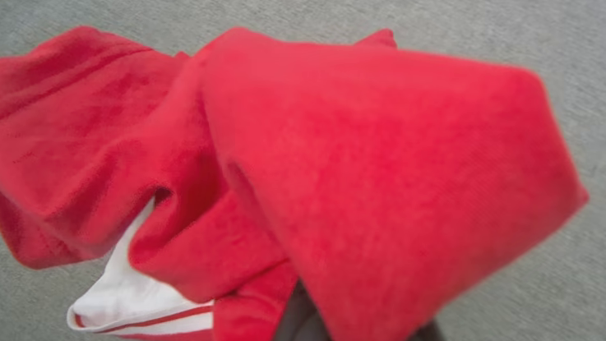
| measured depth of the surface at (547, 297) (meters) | 0.19 |
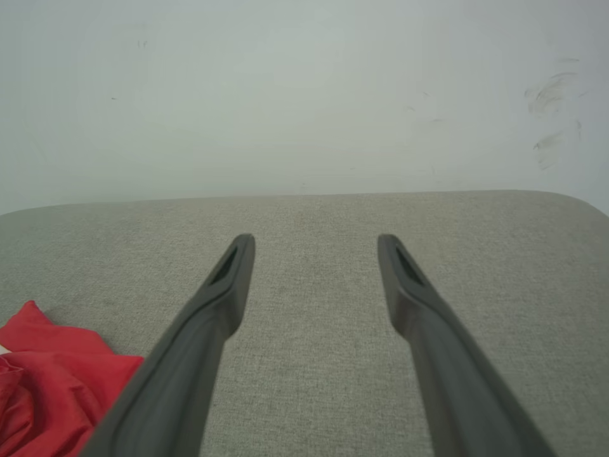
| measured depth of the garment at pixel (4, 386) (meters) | 0.21 |
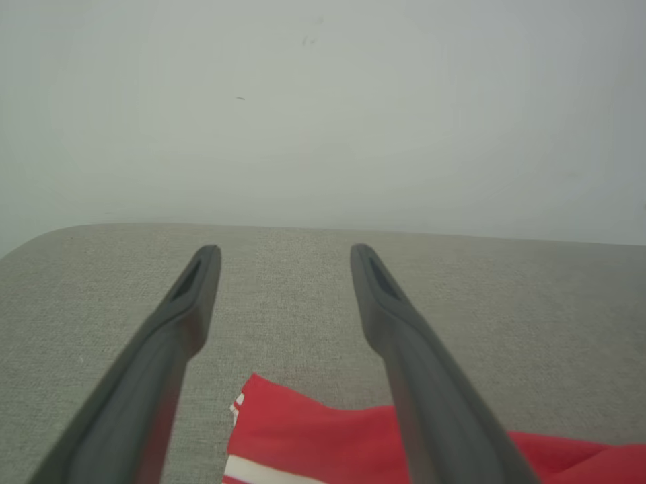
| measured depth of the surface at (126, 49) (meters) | 0.49 |
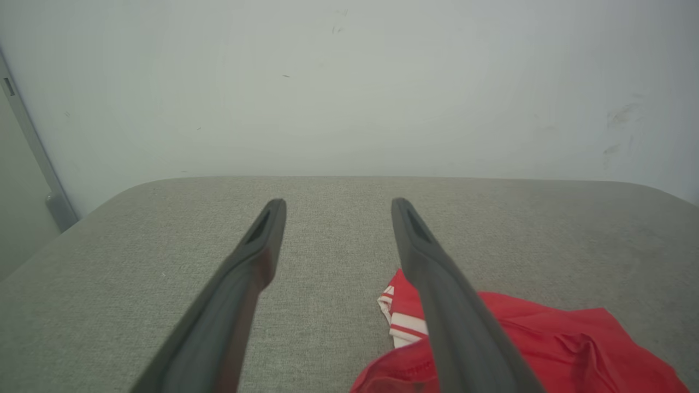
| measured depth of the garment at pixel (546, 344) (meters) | 0.18 |
